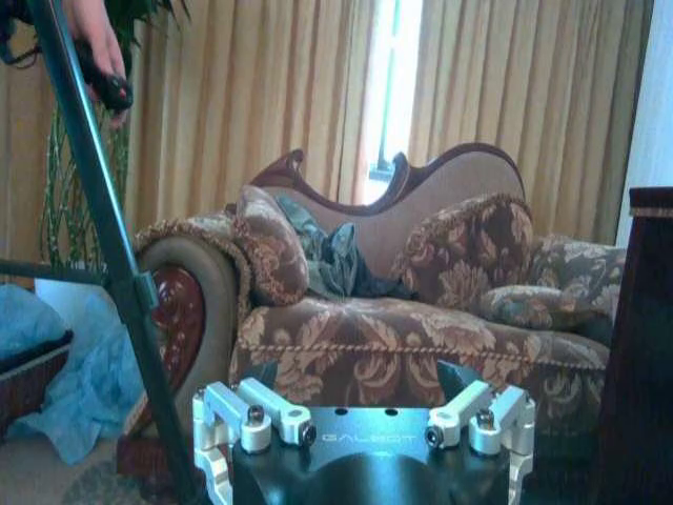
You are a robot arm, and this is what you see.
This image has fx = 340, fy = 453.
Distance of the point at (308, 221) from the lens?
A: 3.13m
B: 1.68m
B
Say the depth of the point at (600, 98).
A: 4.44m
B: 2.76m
B
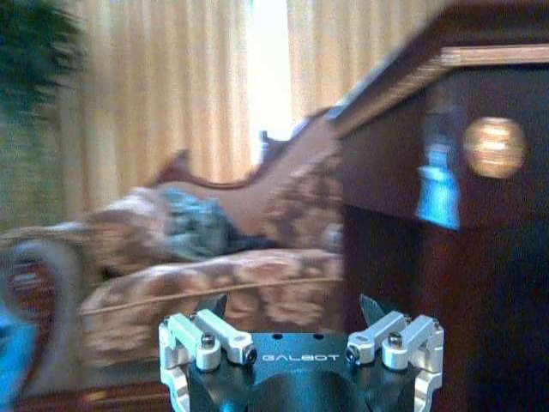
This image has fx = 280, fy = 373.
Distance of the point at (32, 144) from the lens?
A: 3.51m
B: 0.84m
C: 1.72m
C
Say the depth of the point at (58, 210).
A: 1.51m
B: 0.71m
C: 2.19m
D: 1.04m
C
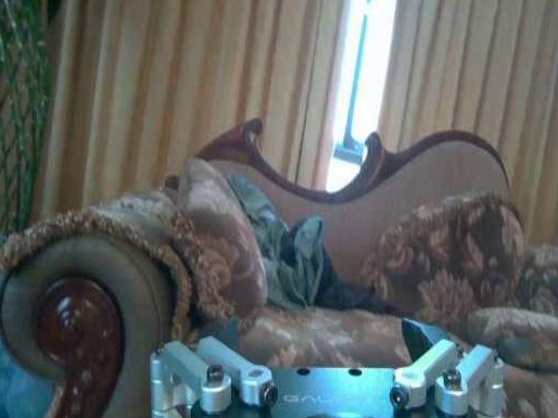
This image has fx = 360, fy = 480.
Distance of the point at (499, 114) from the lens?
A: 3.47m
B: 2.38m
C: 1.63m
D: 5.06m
B
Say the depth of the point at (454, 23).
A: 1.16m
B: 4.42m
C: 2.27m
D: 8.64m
C
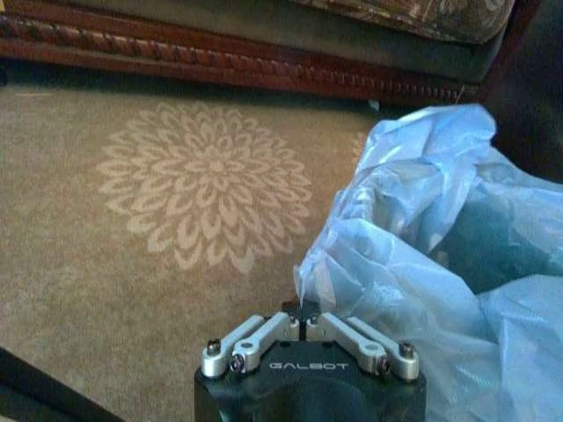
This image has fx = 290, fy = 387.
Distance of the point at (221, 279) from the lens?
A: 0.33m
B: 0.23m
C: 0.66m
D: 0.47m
D
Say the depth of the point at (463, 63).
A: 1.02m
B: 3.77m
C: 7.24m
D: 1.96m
A
